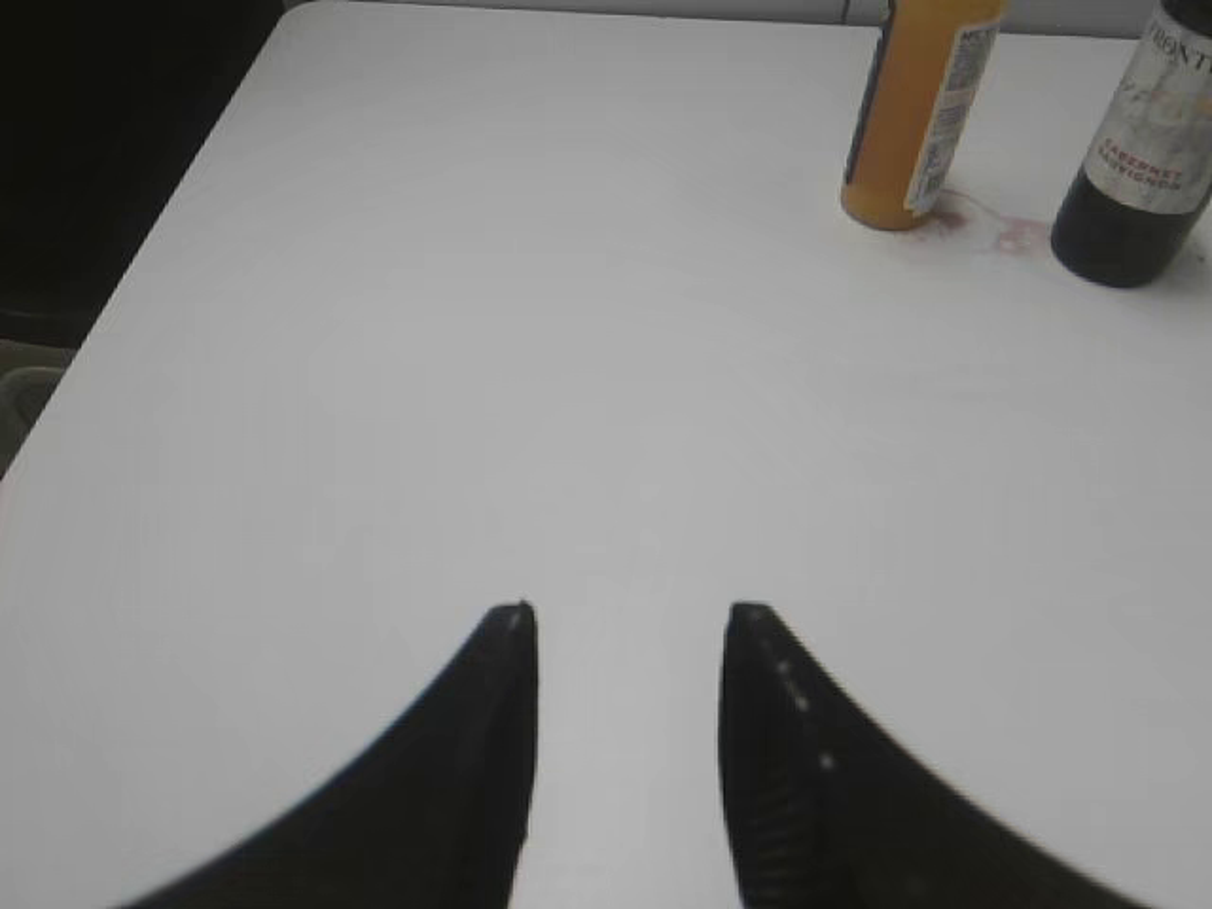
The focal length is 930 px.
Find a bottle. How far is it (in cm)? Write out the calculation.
Location: (936, 42)
Edge pixels: (866, 95), (965, 120)
Apparent span = √((965 − 866)² + (120 − 95)²) = 102 px
Physical span ≈ 4.9 cm
Distance = focal length × physical span / apparent span = 930 × 4.9 / 102 = 44.7 cm
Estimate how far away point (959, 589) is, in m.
0.374
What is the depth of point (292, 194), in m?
0.539
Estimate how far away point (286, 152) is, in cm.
56.4
